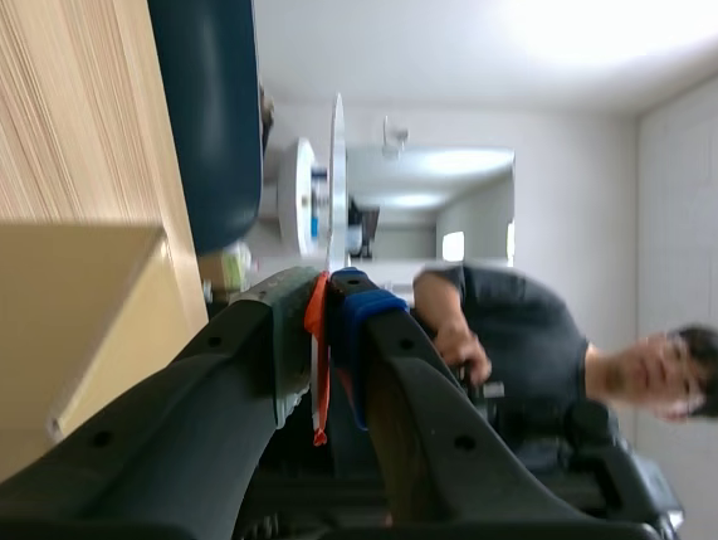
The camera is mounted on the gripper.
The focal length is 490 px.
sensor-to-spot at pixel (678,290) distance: 2.35 metres
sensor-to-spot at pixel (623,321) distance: 2.66 metres
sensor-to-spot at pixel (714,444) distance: 2.14 metres
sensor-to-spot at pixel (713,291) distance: 2.14 metres
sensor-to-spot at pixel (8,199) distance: 0.26 metres
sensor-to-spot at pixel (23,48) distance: 0.26 metres
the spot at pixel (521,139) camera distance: 2.66 metres
